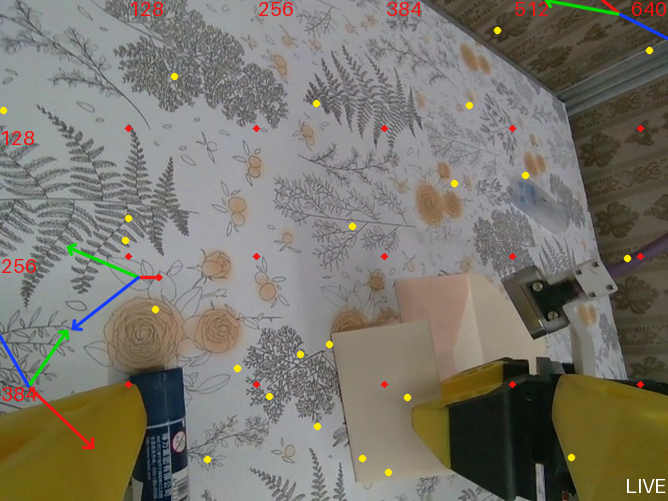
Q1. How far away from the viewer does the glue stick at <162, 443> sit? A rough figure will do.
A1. 19 centimeters.

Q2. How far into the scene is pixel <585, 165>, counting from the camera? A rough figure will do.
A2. 80 centimeters.

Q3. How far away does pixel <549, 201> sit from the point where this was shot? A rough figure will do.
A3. 59 centimeters.

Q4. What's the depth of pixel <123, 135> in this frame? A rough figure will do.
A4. 23 centimeters.

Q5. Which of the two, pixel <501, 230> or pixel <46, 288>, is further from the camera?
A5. Pixel <501, 230>.

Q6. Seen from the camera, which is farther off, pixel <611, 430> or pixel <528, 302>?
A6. Pixel <528, 302>.

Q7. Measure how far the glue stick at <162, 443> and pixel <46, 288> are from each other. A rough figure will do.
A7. 9 centimeters.

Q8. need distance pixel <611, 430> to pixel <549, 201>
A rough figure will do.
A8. 59 centimeters.

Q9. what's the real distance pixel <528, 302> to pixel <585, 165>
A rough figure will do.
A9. 71 centimeters.

